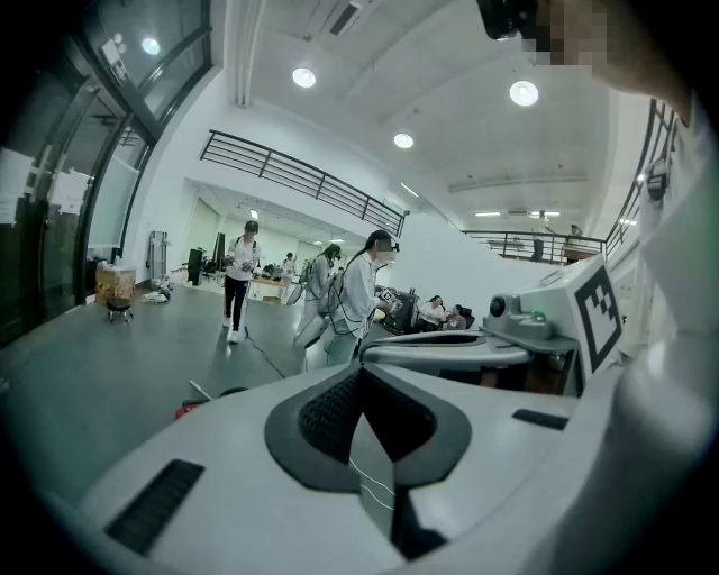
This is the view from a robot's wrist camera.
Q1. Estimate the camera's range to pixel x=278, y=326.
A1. 117.2 in or so.

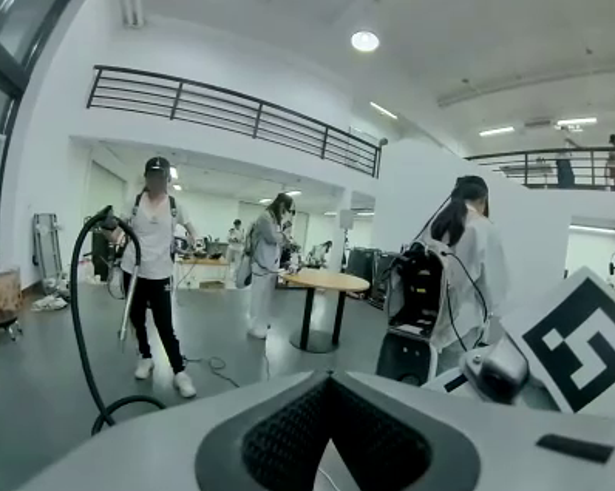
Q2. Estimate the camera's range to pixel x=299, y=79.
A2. 199.5 in or so.

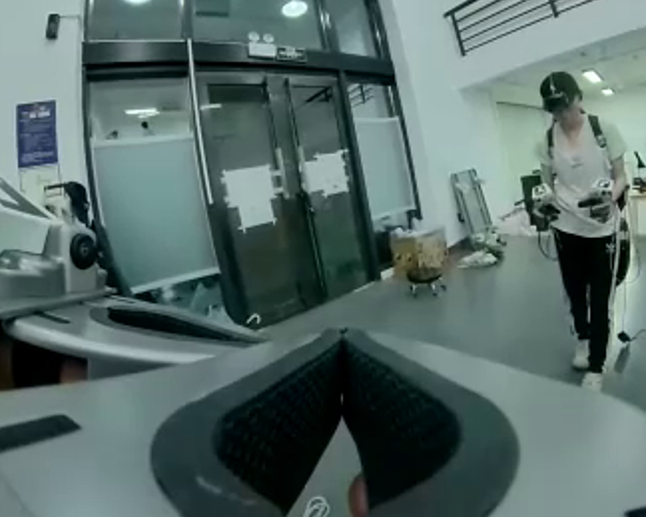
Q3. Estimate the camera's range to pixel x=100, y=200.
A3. 89.3 in or so.

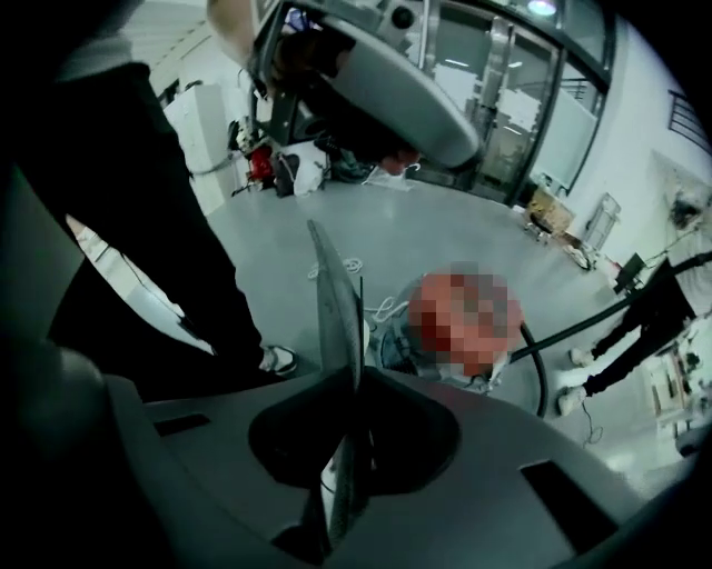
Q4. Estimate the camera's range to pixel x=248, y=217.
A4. 56.4 in or so.

